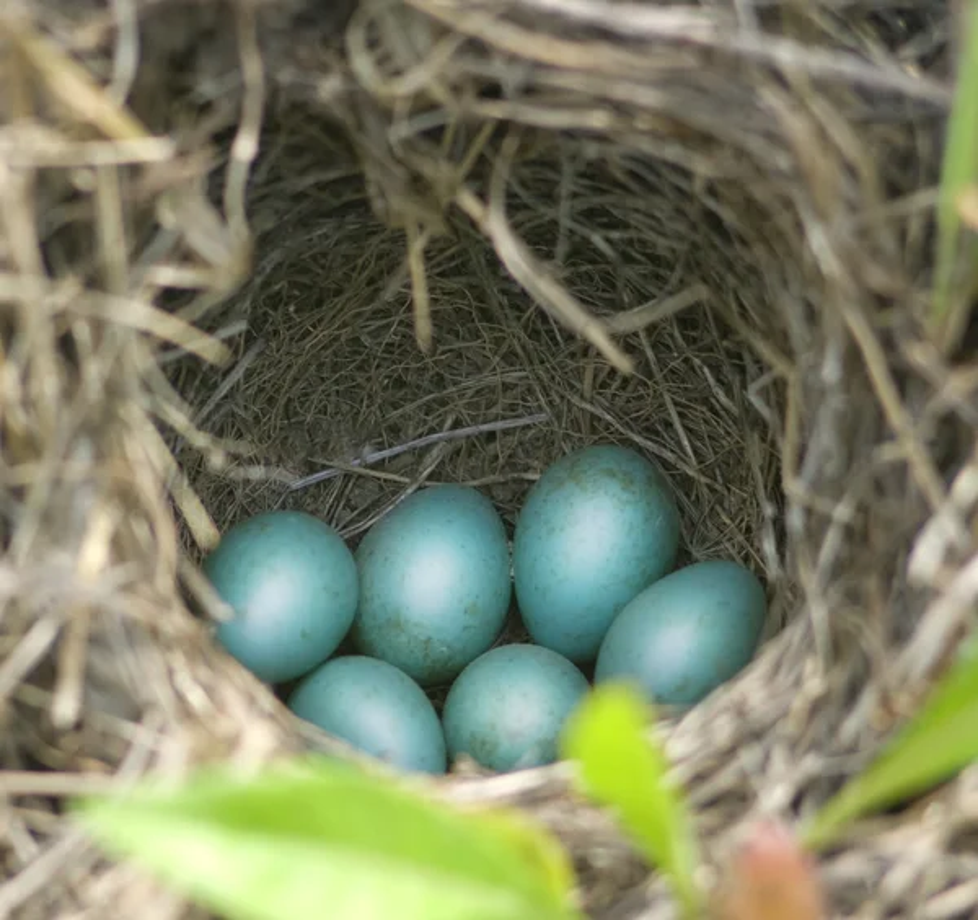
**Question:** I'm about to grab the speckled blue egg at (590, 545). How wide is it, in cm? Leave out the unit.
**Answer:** 1.5

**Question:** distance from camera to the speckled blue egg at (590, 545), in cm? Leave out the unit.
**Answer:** 17.1

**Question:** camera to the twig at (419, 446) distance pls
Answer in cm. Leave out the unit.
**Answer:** 19.3

